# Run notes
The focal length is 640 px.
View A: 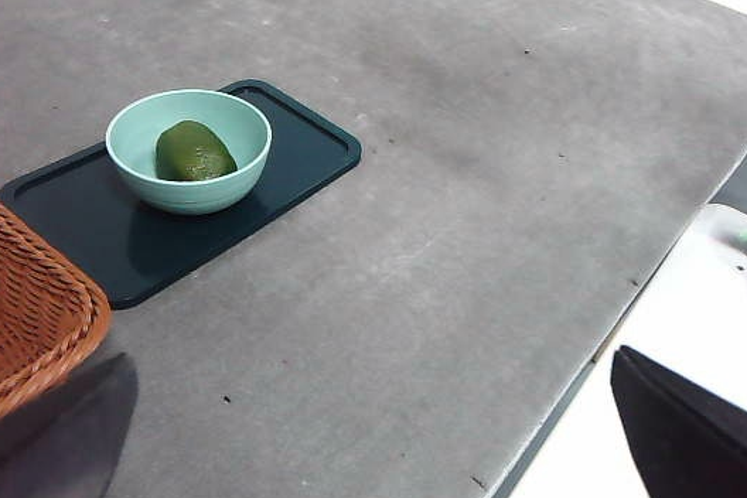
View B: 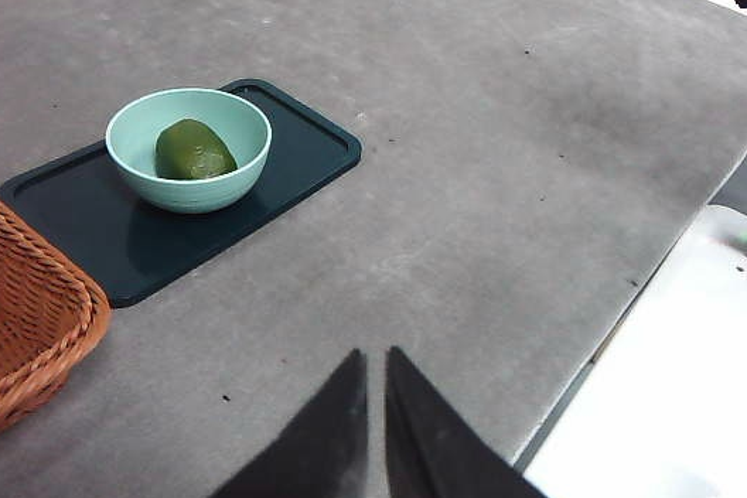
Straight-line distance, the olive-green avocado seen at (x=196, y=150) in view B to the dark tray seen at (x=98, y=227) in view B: 9.3 cm.
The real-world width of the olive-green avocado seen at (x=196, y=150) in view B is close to 5.4 cm.
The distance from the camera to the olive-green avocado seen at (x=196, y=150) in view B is 49.4 cm.
